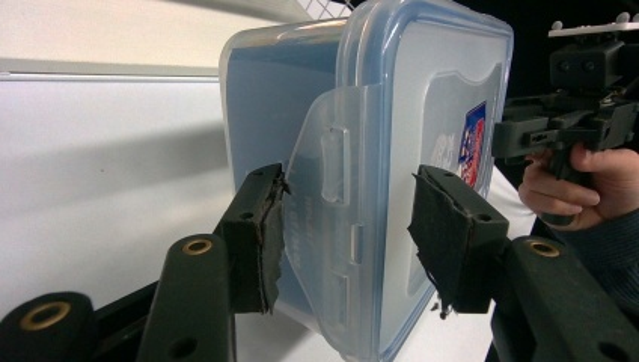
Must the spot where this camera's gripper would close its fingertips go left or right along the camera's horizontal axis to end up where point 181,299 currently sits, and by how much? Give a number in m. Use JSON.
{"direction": "left", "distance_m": 0.033}

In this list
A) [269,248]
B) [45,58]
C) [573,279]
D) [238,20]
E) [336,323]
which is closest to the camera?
[573,279]

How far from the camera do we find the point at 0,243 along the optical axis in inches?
5.11

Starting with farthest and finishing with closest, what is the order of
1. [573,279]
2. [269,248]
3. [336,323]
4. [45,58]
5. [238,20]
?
1. [238,20]
2. [45,58]
3. [336,323]
4. [269,248]
5. [573,279]

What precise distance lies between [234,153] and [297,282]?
66 millimetres

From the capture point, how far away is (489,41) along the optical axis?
7.50 inches

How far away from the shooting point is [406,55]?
0.310 feet

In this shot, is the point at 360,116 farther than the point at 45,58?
No

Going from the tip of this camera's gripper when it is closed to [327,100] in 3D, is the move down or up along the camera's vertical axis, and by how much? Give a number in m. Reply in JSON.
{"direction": "up", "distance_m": 0.025}

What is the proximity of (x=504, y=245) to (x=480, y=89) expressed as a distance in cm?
15.2

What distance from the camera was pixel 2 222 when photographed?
134 mm

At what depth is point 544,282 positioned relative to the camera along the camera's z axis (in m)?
0.06

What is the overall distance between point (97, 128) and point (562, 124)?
0.29 meters

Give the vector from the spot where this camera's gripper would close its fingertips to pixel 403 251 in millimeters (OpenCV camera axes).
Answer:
(23, 25, 16)

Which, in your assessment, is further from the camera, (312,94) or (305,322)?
(305,322)

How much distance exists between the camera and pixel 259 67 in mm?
118

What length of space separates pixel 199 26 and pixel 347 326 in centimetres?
26.7

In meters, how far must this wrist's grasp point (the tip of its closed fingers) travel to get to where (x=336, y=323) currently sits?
0.05

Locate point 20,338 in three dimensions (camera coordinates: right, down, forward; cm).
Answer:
(-4.5, 2.3, 4.9)

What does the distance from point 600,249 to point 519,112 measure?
0.508ft

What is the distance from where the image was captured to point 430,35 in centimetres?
10.9

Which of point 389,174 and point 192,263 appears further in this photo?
point 389,174

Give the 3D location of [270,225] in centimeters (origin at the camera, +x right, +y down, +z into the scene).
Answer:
(-1.3, 1.1, 8.4)

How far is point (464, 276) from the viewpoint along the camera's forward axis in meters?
0.08

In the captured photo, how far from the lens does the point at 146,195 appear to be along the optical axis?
0.575 ft

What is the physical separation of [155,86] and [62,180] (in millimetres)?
96

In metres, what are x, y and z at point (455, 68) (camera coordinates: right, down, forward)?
(0.066, -0.055, 0.158)
